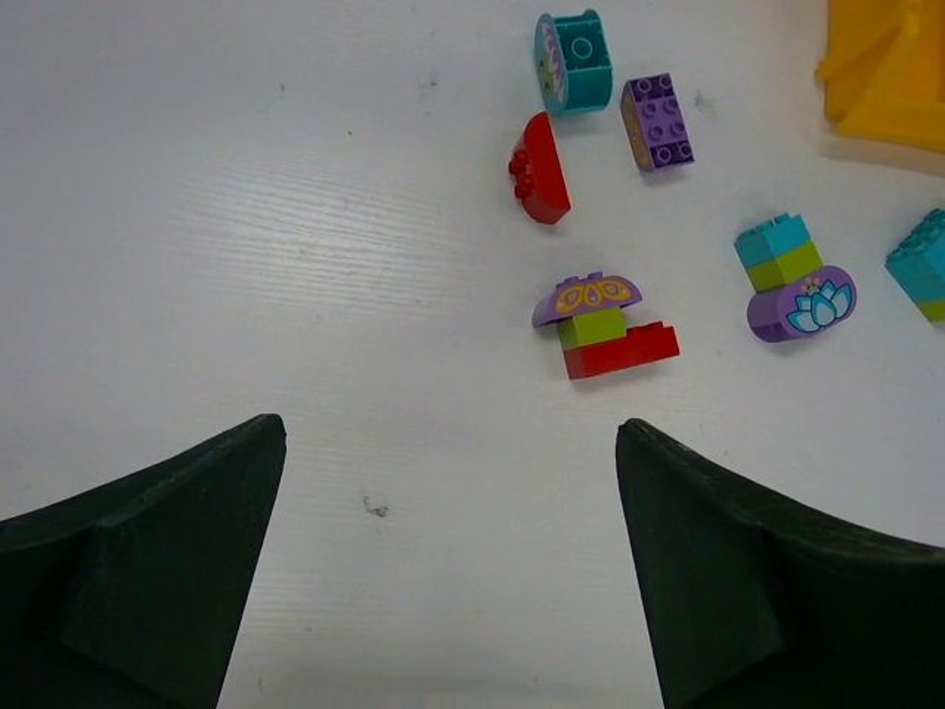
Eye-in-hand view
If the photo is cropped starting at the lower edge, would the purple two-by-four brick located at 665,133 be removed before the lime brick located at 601,325?
1. yes 2. no
2. no
A curtain is raised over the photo from its bottom edge. Which of the teal lego located at 572,59 or the lime brick located at 601,325 gets covered first?
1. the lime brick 2. the teal lego
1. the lime brick
